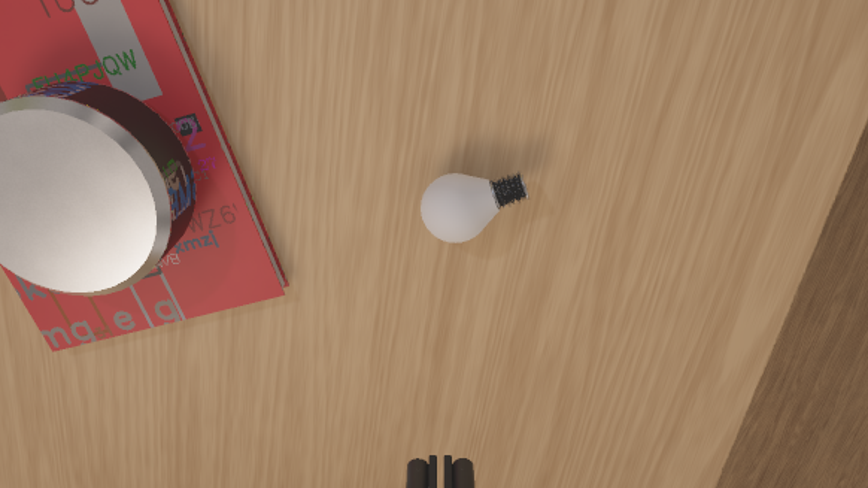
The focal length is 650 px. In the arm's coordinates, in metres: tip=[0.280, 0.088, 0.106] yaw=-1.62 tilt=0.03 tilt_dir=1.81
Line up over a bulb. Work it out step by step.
Bulb: pixel (467, 203)
Where the gripper would land: (450, 216)
Error right in the image ≈ 0.007 m
Error up in the image ≈ 0.005 m
Image right, in the arm's axes = (cos(yaw), sin(yaw)) = (cos(-1.62), sin(-1.62)) = (-0.049, -0.999)
Image up, in the arm's axes = (-sin(yaw), cos(yaw)) = (0.999, -0.049)
Move = error right × image right + error up × image up = 0.007 × (-0.049, -0.999) + 0.005 × (0.999, -0.049) = (0.005, -0.007) m
New position = tip + move = (0.280, 0.088) + (0.005, -0.007) = (0.285, 0.081) m
Length of the move = √(0.005² + (-0.007)²) = 0.009 m
Lined up before moving (within 0.02 m)? 0.009 < 0.02, so yes
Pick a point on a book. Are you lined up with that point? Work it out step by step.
Book: pixel (127, 38)
Where the gripper would land: (450, 216)
Error right in the image ≈ -0.131 m
Error up in the image ≈ 0.069 m
Image right, in the arm's axes = (cos(yaw), sin(yaw)) = (cos(-1.62), sin(-1.62)) = (-0.049, -0.999)
Image up, in the arm's axes = (-sin(yaw), cos(yaw)) = (0.999, -0.049)
Move = error right × image right + error up × image up = -0.131 × (-0.049, -0.999) + 0.069 × (0.999, -0.049) = (0.075, 0.127) m
New position = tip + move = (0.280, 0.088) + (0.075, 0.127) = (0.355, 0.215) m
Length of the move = √(0.075² + 0.127²) = 0.147 m
Lined up (within 0.02 m)? 0.147 ≥ 0.02, so no
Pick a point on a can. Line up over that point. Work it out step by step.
Can: pixel (78, 187)
Where the gripper would land: (450, 216)
Error right in the image ≈ -0.143 m
Error up in the image ≈ 0.017 m
Image right, in the arm's axes = (cos(yaw), sin(yaw)) = (cos(-1.62), sin(-1.62)) = (-0.049, -0.999)
Image up, in the arm's axes = (-sin(yaw), cos(yaw)) = (0.999, -0.049)
Move = error right × image right + error up × image up = -0.143 × (-0.049, -0.999) + 0.017 × (0.999, -0.049) = (0.024, 0.142) m
New position = tip + move = (0.280, 0.088) + (0.024, 0.142) = (0.304, 0.230) m
Length of the move = √(0.024² + 0.142²) = 0.144 m
Lined up before moving (within 0.02 m)? 0.144 ≥ 0.02, so no
